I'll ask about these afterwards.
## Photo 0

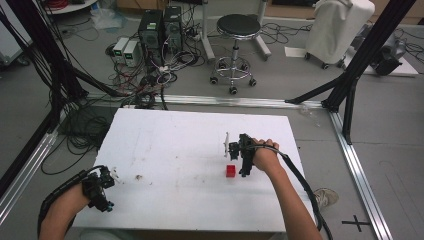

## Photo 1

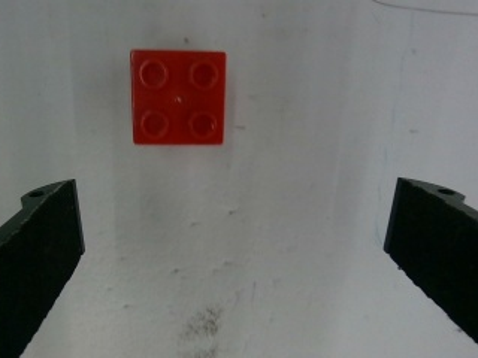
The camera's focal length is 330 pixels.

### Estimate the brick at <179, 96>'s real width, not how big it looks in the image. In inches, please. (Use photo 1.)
1.4 inches.

